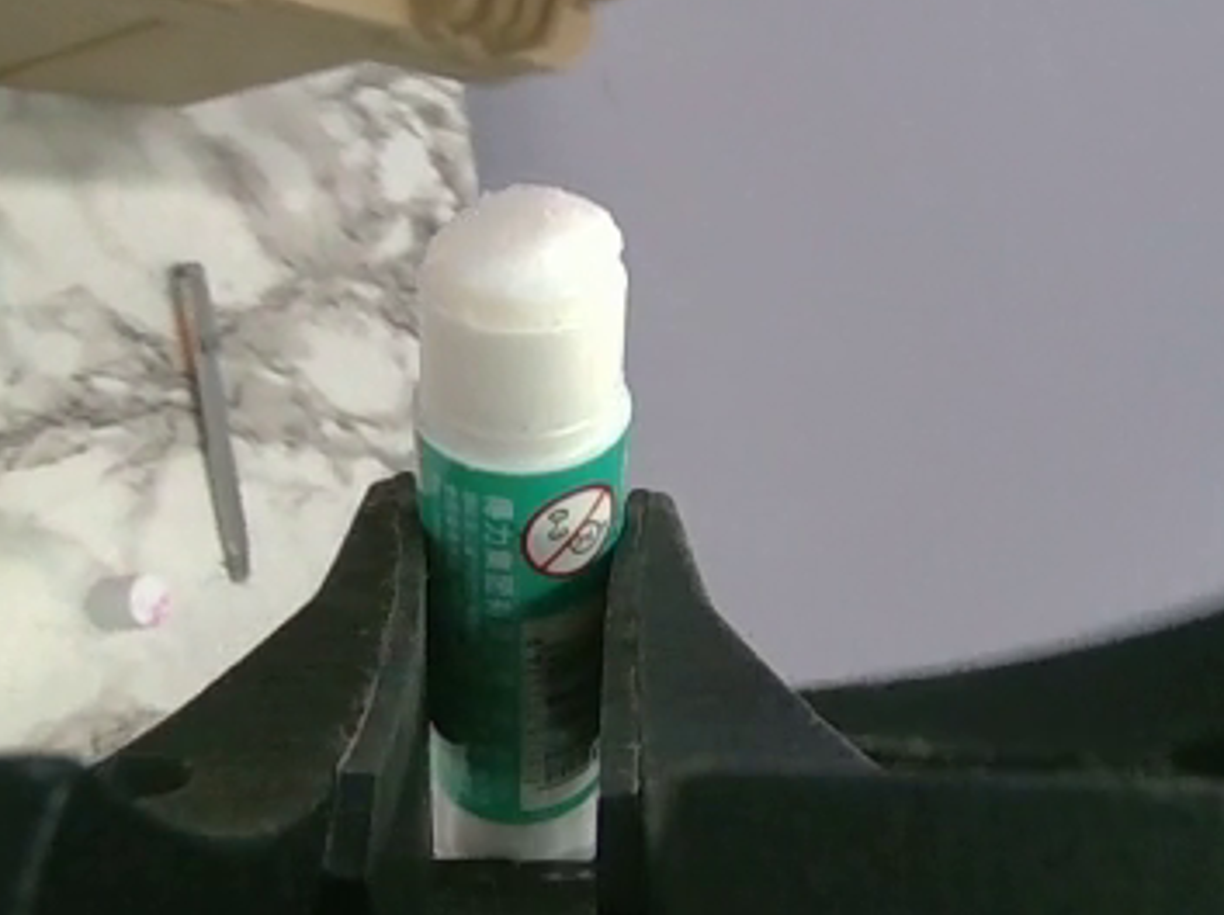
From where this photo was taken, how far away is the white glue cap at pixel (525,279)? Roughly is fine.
11 cm

